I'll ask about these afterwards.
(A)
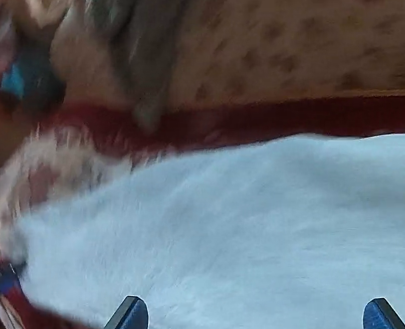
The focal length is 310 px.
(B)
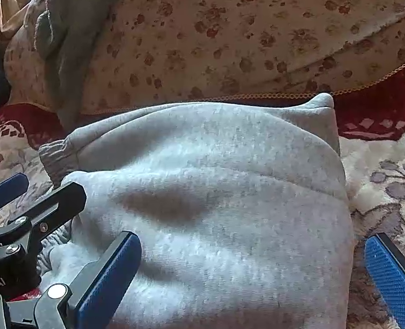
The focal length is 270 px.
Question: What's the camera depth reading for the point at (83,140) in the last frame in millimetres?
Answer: 230

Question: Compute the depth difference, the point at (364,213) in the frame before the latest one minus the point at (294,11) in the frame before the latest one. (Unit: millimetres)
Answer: -217

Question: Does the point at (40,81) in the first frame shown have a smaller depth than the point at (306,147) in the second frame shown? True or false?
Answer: False

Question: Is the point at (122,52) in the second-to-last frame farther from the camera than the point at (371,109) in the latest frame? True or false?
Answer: True

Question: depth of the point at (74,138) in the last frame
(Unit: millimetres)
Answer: 234

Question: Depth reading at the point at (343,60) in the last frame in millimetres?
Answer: 389

